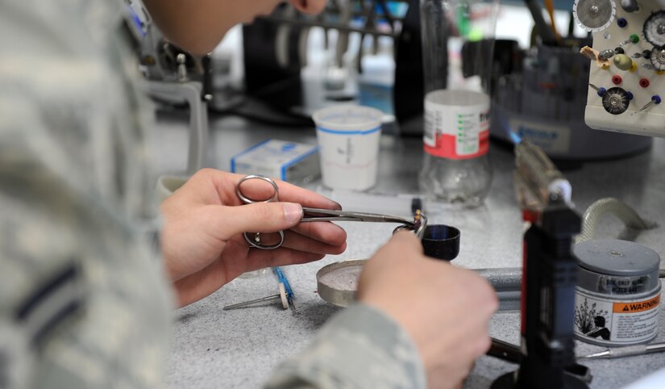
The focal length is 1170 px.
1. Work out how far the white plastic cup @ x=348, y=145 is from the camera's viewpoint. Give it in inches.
45.9 inches
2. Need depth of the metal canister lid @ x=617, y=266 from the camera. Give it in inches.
33.8 inches
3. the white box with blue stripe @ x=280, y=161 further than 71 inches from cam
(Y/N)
N
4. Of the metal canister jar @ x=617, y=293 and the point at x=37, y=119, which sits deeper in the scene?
the metal canister jar @ x=617, y=293
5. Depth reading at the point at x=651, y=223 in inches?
42.2 inches
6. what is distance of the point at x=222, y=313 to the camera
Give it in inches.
36.5 inches
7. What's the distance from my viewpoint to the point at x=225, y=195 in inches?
37.2 inches
